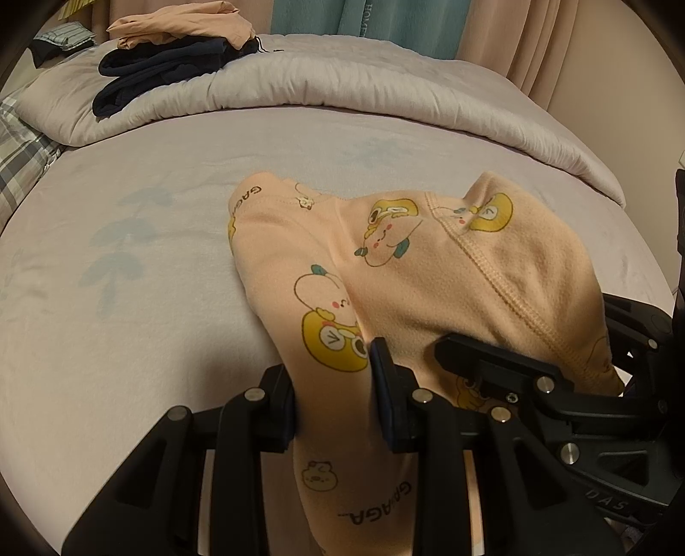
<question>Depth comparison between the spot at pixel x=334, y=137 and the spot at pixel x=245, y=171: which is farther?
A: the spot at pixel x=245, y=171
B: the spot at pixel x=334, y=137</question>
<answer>B</answer>
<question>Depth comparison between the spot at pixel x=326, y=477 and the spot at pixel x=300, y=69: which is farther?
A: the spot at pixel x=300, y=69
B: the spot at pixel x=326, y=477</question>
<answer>A</answer>
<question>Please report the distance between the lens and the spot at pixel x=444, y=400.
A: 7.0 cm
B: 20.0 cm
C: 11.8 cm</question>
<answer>A</answer>
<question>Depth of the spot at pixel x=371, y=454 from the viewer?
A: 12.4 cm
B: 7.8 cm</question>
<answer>B</answer>
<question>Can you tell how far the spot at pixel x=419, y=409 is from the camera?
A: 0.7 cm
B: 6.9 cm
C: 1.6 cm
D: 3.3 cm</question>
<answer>B</answer>
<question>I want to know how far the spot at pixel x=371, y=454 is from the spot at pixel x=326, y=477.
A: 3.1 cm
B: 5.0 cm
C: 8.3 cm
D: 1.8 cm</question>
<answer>D</answer>
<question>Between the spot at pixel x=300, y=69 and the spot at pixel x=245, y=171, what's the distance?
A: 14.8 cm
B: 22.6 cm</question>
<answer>B</answer>
